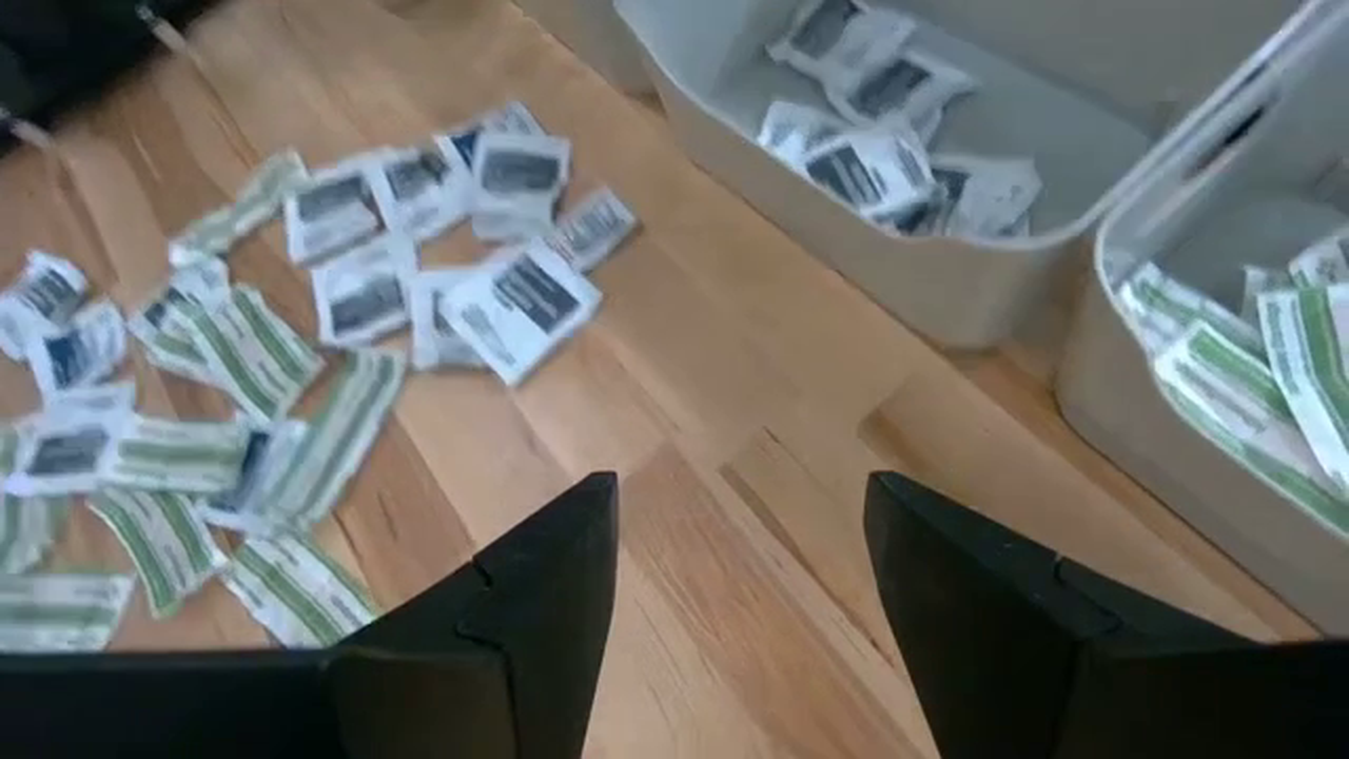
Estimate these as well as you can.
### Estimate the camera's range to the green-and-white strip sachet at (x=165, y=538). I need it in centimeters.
around 29.3 centimeters

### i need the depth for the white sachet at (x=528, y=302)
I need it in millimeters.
around 297 millimeters

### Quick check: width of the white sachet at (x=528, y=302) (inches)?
around 2.1 inches

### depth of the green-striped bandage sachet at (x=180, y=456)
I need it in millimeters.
around 309 millimeters

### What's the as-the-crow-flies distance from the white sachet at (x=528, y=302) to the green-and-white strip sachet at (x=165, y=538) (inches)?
around 7.4 inches

